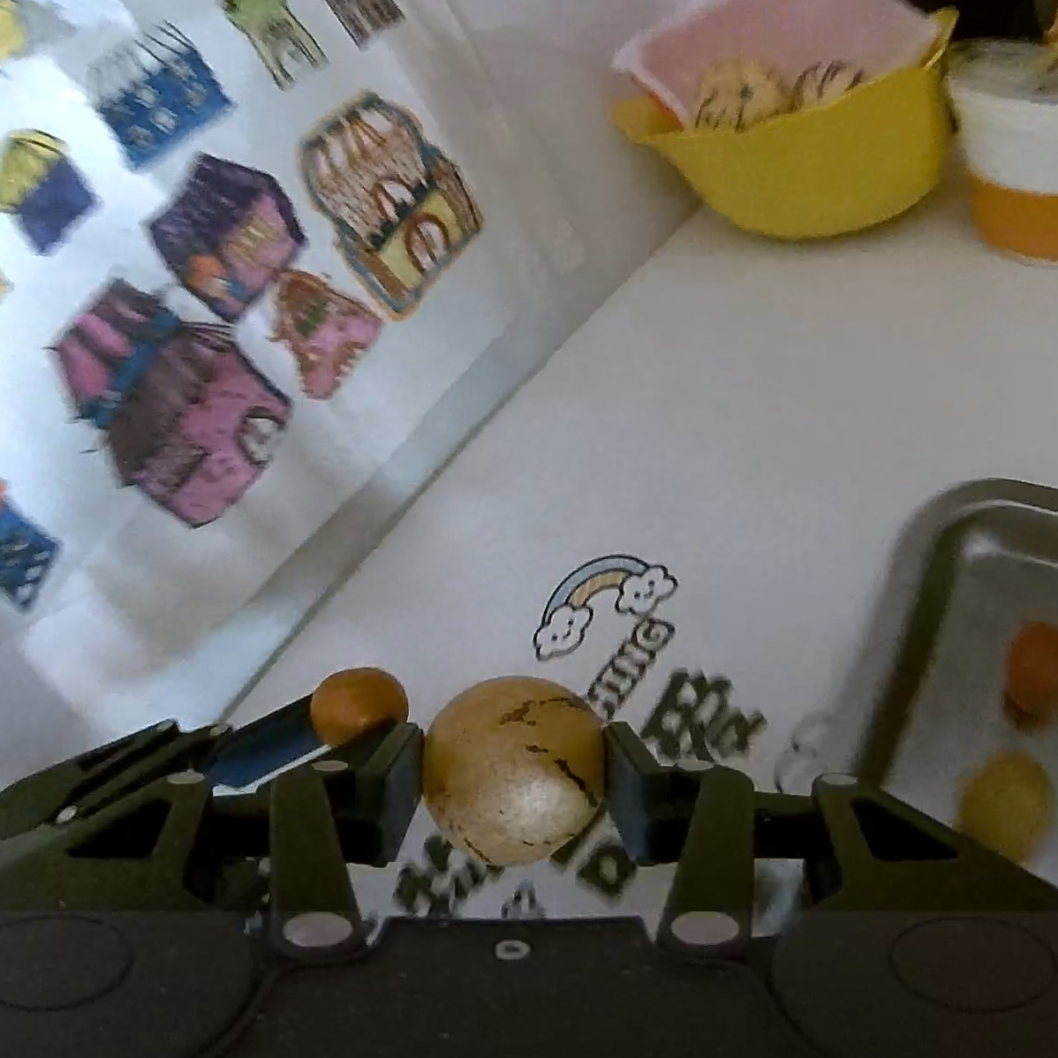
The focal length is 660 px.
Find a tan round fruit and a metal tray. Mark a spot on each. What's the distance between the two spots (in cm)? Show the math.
Tan round fruit: at (512, 759), depth ~ 12.7 cm
Metal tray: at (993, 559), depth ~ 17.4 cm
Gap across the image ~ 16.3 cm
Depth gap = 17.4 - 12.7 = 4.7 cm
Total distance = sqrt(gap across the image**2 + depth gap**2) = sqrt(16.3**2 + 4.7**2) = 17.0 cm
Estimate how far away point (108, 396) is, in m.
0.227
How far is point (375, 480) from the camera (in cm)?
33.0
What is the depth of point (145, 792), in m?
0.079
